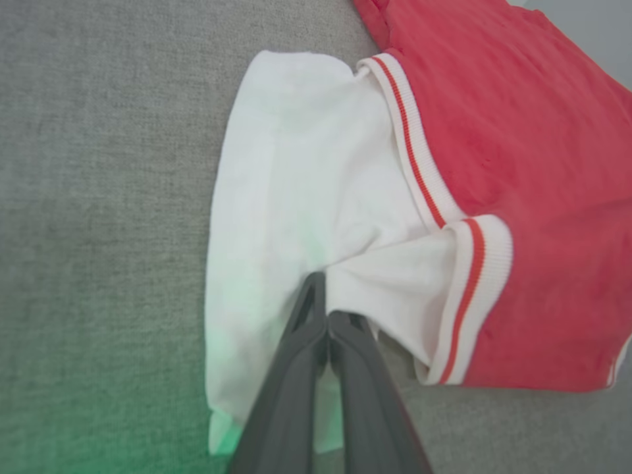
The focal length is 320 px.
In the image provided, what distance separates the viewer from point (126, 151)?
0.098 m

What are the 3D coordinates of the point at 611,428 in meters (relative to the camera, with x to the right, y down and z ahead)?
(0.119, 0.077, 0.122)

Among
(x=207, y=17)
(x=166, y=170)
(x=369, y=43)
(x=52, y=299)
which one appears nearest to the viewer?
(x=52, y=299)

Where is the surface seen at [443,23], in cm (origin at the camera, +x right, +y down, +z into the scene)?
(7.6, -12.8, 18.6)

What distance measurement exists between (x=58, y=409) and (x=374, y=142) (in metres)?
0.124

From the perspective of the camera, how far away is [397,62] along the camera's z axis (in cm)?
14.3

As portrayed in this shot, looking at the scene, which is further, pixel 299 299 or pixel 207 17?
pixel 207 17

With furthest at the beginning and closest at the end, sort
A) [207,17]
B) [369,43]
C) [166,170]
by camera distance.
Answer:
[369,43] → [207,17] → [166,170]

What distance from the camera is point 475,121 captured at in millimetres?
150

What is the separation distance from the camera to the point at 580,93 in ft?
0.730

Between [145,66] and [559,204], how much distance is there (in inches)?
7.46

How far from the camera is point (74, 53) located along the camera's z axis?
0.349ft

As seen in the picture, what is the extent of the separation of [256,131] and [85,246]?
61 mm

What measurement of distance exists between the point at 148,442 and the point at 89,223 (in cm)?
5.7

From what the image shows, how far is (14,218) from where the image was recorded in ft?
0.272

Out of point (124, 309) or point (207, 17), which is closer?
point (124, 309)

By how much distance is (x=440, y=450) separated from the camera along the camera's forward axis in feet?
0.322

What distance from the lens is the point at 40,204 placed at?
86 mm

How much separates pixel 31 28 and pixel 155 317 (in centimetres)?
10.8

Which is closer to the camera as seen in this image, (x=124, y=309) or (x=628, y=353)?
(x=124, y=309)

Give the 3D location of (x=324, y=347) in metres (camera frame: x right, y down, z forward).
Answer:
(0.002, 0.025, 0.076)

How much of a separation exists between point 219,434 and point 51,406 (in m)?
0.038

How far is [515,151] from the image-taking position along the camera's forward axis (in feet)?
0.501
